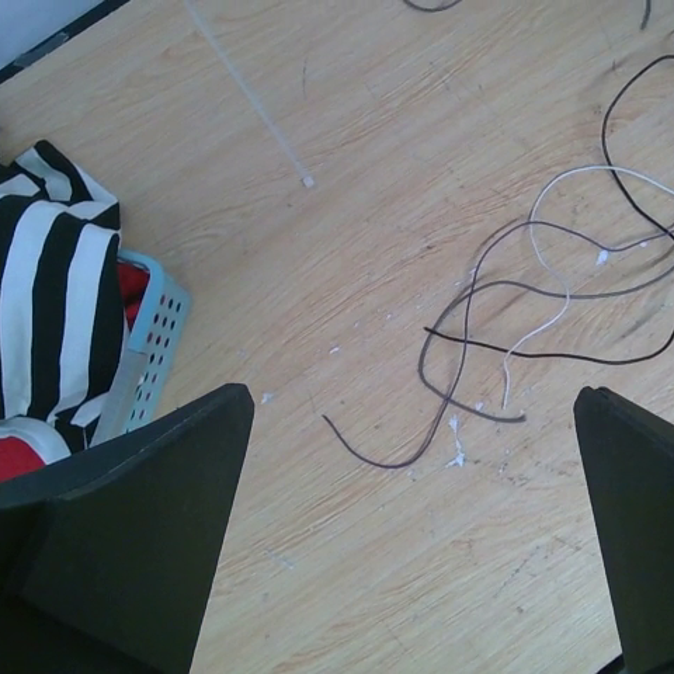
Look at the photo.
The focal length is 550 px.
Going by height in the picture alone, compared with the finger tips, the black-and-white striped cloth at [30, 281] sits higher.
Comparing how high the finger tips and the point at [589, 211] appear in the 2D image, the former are lower.
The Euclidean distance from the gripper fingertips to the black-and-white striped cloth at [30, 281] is 32.6 centimetres.
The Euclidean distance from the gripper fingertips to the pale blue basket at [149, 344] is 31.9 centimetres.
